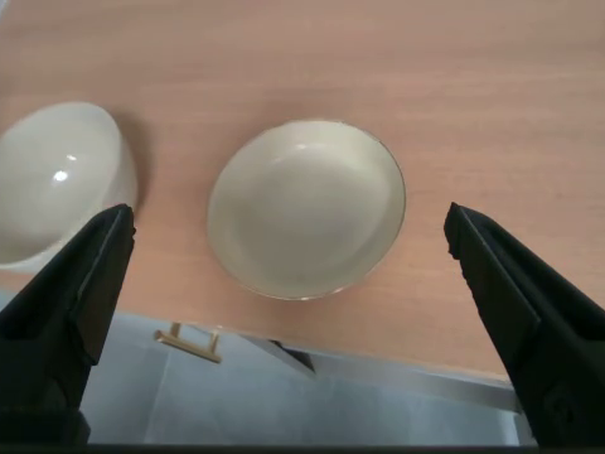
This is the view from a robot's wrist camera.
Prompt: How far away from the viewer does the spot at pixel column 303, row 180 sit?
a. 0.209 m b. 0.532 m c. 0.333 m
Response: c.

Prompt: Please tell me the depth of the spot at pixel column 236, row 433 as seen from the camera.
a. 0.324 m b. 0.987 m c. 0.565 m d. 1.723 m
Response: b.

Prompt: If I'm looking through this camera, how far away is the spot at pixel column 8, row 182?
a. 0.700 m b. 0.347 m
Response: b.

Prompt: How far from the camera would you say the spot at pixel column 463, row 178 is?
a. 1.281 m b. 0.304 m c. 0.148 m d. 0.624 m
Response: b.

